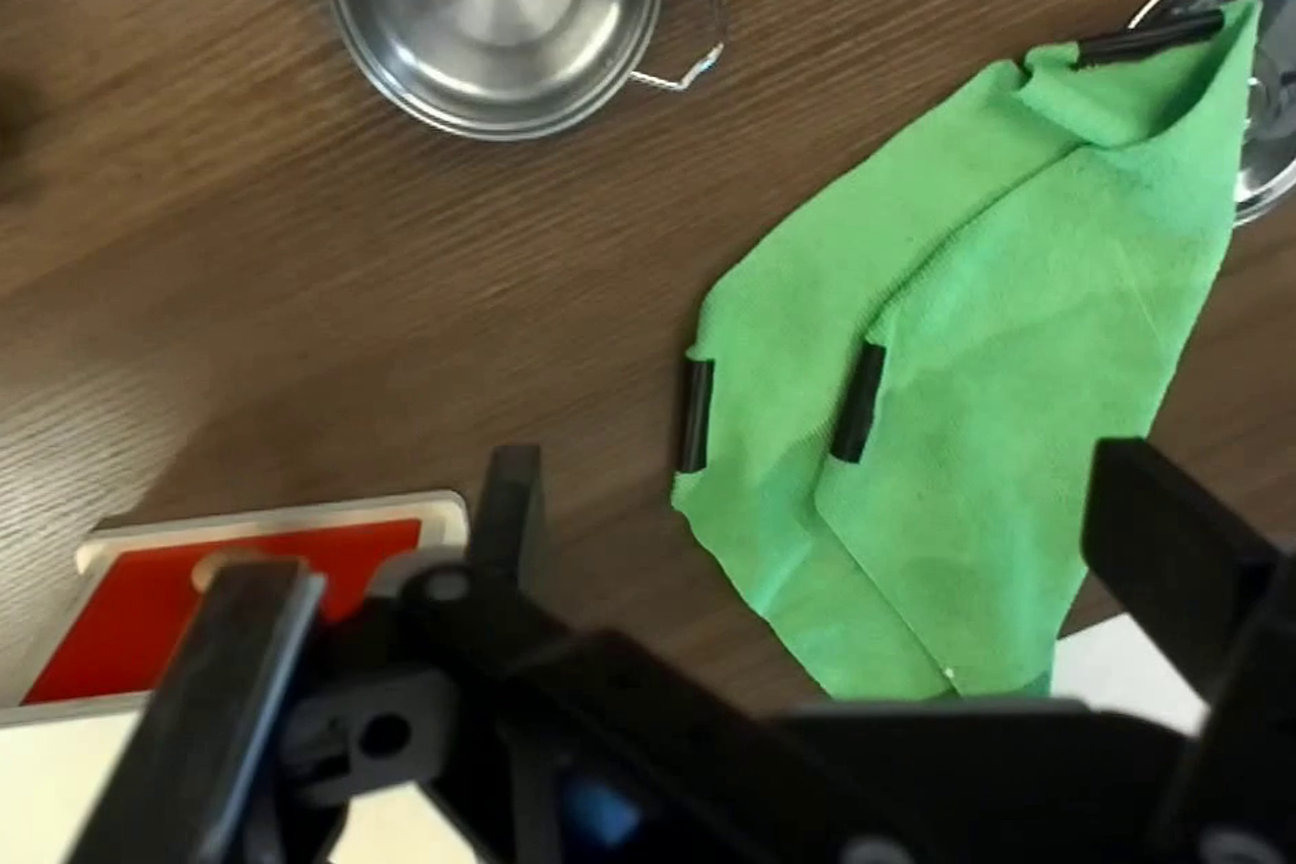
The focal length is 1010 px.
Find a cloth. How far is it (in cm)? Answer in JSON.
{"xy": [1007, 253], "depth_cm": 38.3}
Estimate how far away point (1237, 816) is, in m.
0.073
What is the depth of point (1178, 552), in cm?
13.4
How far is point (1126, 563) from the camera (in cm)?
14.8
